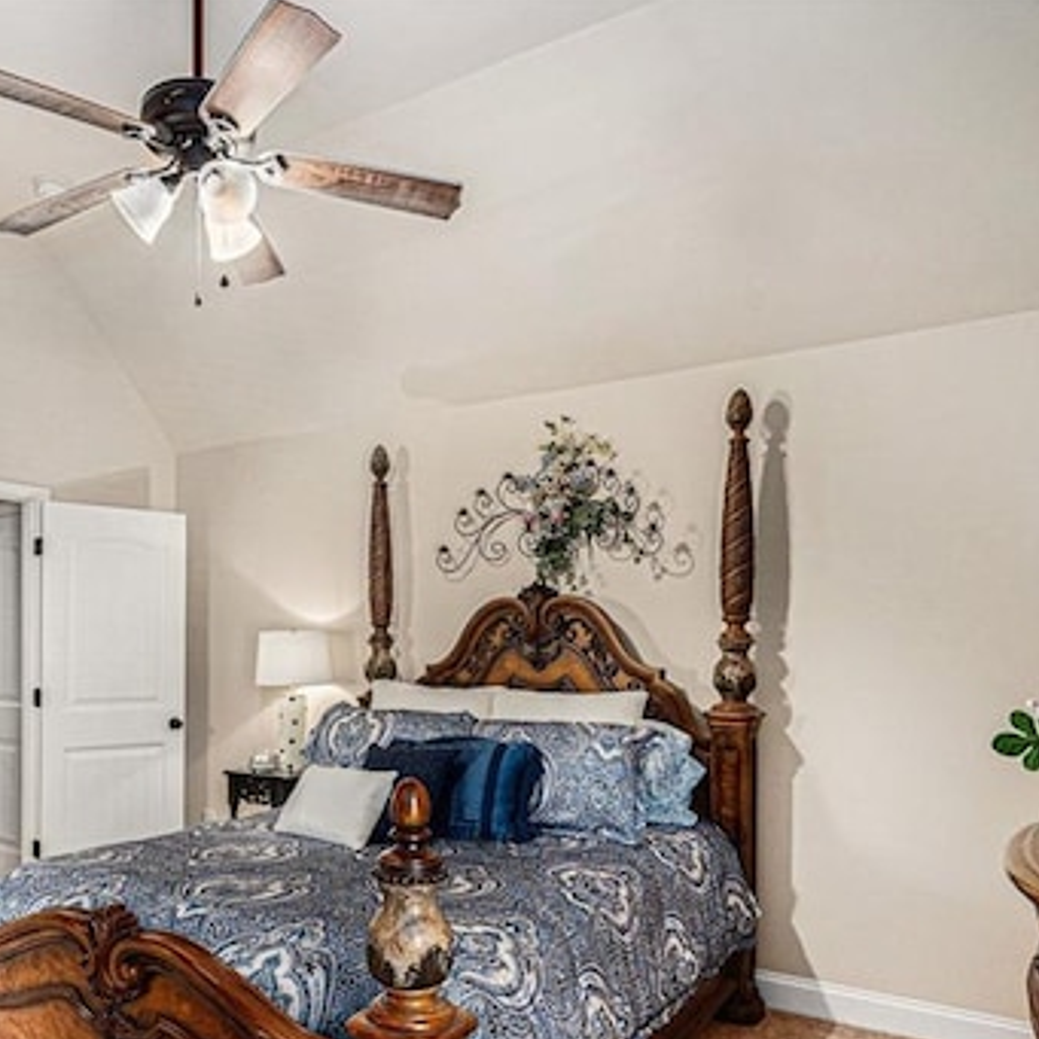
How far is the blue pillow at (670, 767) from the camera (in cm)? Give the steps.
Edge pixels: (661, 721), (668, 828)
Actual size ≈ 37.7 cm
Apparent size = √((668 − 661)² + (828 − 721)²) = 107 px
Focal length ≈ 980 px
Depth = focal length × actual size ÷ apparent size = 980 × 37.7 ÷ 107 = 345.3 cm
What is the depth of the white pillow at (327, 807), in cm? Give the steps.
Edge pixels: (291, 790), (386, 813)
Actual size ≈ 31.5 cm
Apparent size = √((386 − 291)² + (813 − 790)²) = 98 px
Depth = focal length × actual size ÷ apparent size = 980 × 31.5 ÷ 98 = 315.0 cm
